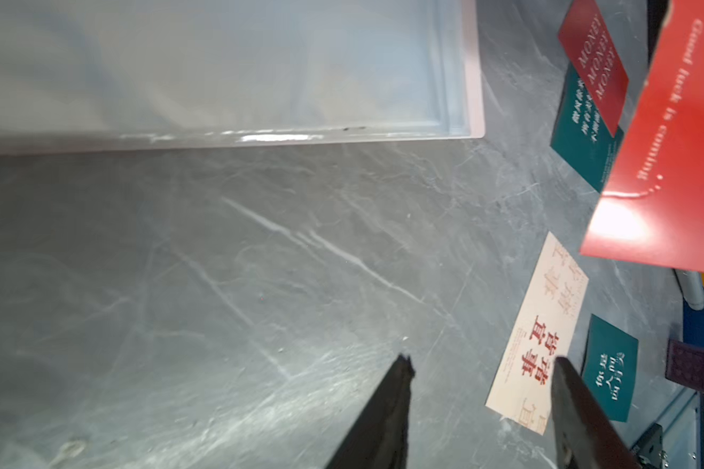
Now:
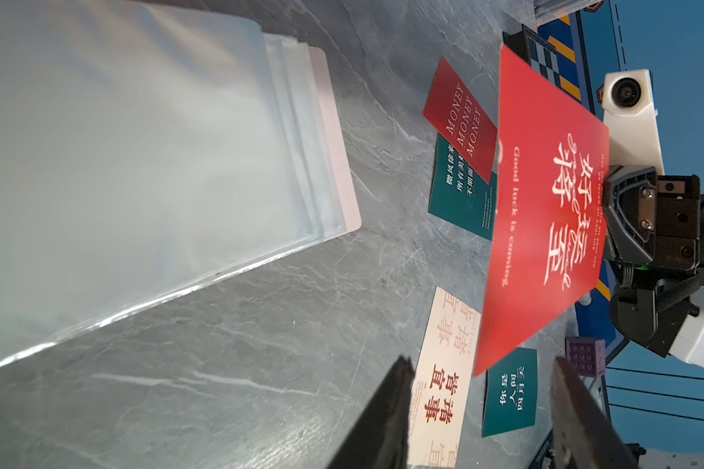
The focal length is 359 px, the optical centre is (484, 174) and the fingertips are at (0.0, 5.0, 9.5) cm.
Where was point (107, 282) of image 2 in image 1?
[243, 95]
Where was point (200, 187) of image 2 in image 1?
[339, 29]
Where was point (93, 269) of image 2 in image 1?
[231, 74]
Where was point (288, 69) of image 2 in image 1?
out of view
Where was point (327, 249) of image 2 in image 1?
[449, 148]
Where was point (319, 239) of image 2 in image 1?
[443, 134]
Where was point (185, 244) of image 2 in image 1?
[318, 84]
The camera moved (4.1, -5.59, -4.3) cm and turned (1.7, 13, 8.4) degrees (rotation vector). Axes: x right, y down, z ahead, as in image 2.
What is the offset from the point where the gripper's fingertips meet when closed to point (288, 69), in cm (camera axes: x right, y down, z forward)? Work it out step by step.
Same point in image 1: out of view, so can't triangulate
Estimated depth ~ 26.2 cm
Right of the camera ~ -14.3 cm
Down from the camera ~ -7.1 cm
Offset = (right, down, depth) - fingertips = (-14.3, -7.1, 26.2) - (0.0, 5.0, 9.5) = (-14.3, -12.1, 16.7) cm
Between the fingers? no
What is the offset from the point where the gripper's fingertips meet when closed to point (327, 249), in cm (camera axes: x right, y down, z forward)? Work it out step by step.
Same point in image 1: (449, 148)
Lens distortion: small, but non-square pixels can throw off triangulation
Estimated depth ~ 27.8 cm
Right of the camera ~ -12.1 cm
Down from the camera ~ 5.4 cm
Offset = (right, down, depth) - fingertips = (-12.1, 5.4, 27.8) - (0.0, 5.0, 9.5) = (-12.1, 0.4, 18.3) cm
Between the fingers? no
